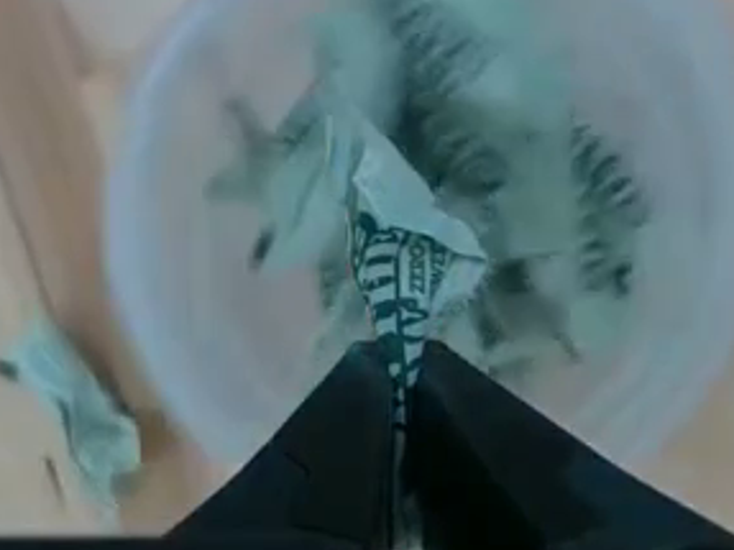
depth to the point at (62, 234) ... 9.5 inches
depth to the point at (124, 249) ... 5.7 inches
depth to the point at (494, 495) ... 2.7 inches
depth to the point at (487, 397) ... 3.5 inches
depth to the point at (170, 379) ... 5.5 inches
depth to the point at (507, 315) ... 6.2 inches
